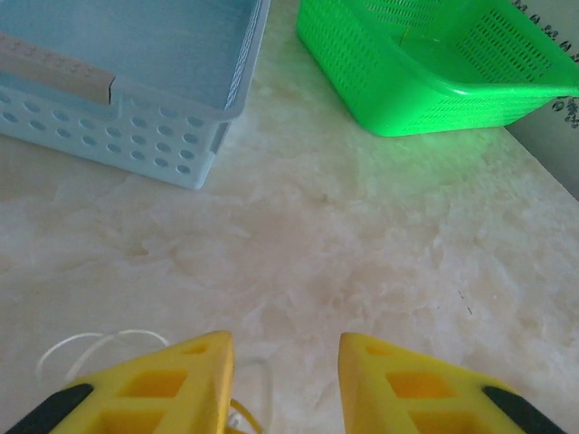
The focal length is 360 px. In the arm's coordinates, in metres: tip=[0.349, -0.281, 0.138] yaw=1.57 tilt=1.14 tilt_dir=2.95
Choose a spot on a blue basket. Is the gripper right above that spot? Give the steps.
Blue basket: pixel (129, 85)
Where the gripper would land: (194, 415)
Offset right in the picture ≈ -0.071 m
Offset up in the picture ≈ 0.128 m
Picture right, in the arm's axes = (cos(yaw), sin(yaw)) = (cos(1.57), sin(1.57)) = (0.001, 1.000)
Picture up, in the arm's axes = (-sin(yaw), cos(yaw)) = (-1.000, 0.001)
Move = offset right × picture right + offset up × picture up = -0.071 × (0.001, 1.000) + 0.128 × (-1.000, 0.001) = (-0.128, -0.071) m
Goal = tip + move = (0.349, -0.281) + (-0.128, -0.071) = (0.221, -0.352) m
Length of the move = √((-0.128)² + (-0.071)²) = 0.146 m
Lined up (within 0.02 m)? 0.146 ≥ 0.02, so no
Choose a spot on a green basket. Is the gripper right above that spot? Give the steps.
Green basket: pixel (414, 67)
Where the gripper would land: (194, 415)
Offset right in the picture ≈ 0.114 m
Offset up in the picture ≈ 0.236 m
Picture right, in the arm's axes = (cos(yaw), sin(yaw)) = (cos(1.57), sin(1.57)) = (0.001, 1.000)
Picture up, in the arm's axes = (-sin(yaw), cos(yaw)) = (-1.000, 0.001)
Move = offset right × picture right + offset up × picture up = 0.114 × (0.001, 1.000) + 0.236 × (-1.000, 0.001) = (-0.236, 0.114) m
Goal = tip + move = (0.349, -0.281) + (-0.236, 0.114) = (0.113, -0.167) m
Length of the move = √((-0.236)² + 0.114²) = 0.262 m
Lined up (within 0.02 m)? 0.262 ≥ 0.02, so no
